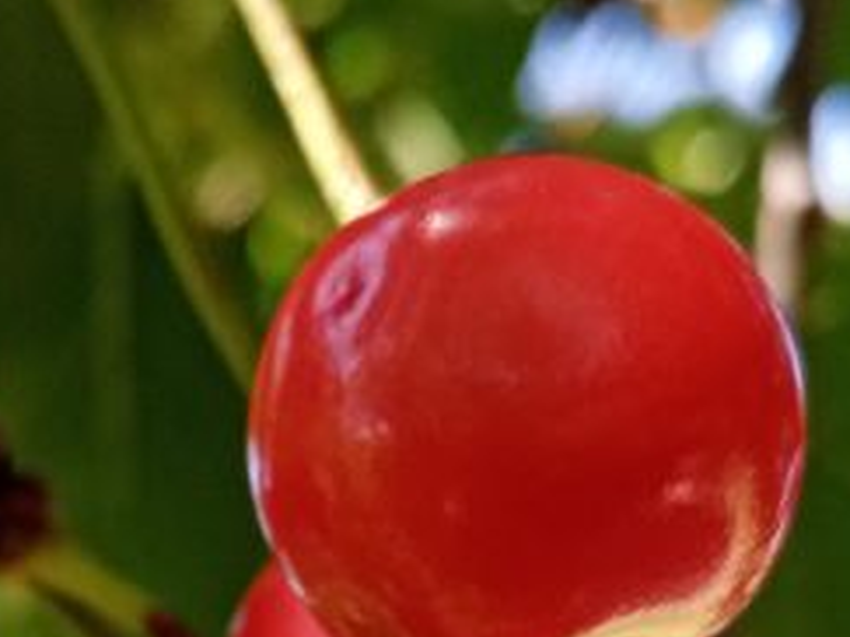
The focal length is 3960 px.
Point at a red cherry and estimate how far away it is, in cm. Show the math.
Pixel: (529, 432)
Endpoints: (306, 593), (753, 271)
Apparent size = sqrt((753 - 306)^2 + (593 - 271)^2) = 551 px
True size: about 1.8 cm
Depth = focal length * true size / apparent size = 3960 * 1.8 / 551 = 12.9 cm
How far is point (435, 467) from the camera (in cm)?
13.1
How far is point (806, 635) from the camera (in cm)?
20.6
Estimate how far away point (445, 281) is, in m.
0.131
